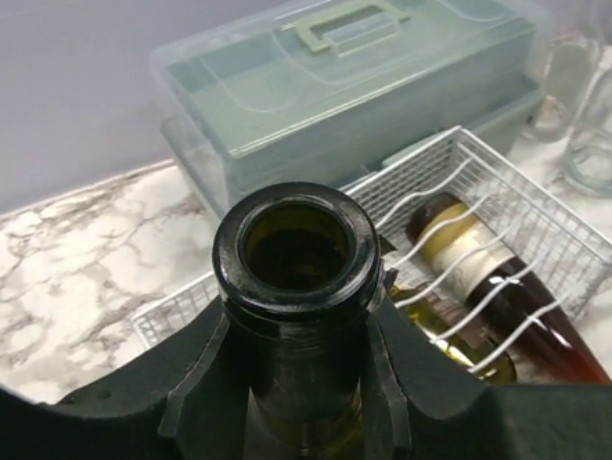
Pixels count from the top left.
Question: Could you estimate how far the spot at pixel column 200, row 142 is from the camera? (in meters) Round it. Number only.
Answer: 0.51

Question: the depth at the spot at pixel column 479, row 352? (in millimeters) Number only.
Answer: 476

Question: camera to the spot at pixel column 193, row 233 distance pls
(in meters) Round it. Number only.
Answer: 0.68

